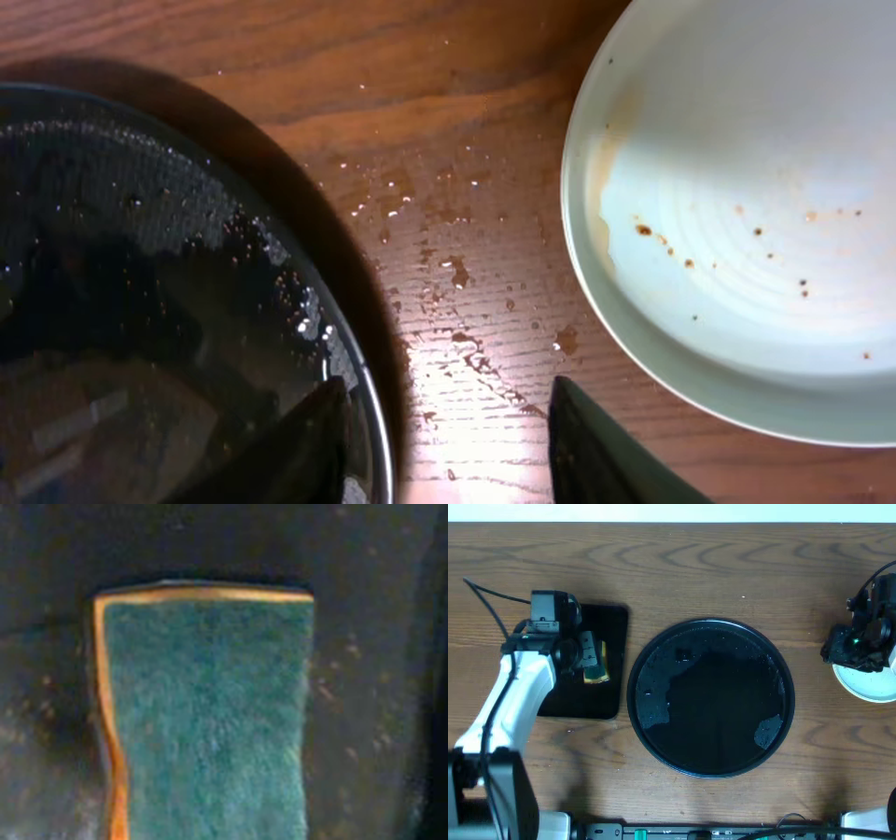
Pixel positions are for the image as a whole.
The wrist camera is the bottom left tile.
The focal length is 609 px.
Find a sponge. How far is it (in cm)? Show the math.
Location: (209, 764)
Endpoints: (107, 773), (301, 773)
Size in pixels = 301 − 107 = 194 px
Actual size ≈ 4.6 cm
Depth = focal length × actual size ÷ size in pixels = 609 × 4.6 ÷ 194 = 14.4 cm
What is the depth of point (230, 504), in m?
0.169
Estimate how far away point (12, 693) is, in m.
0.164
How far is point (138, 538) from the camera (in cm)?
16.6
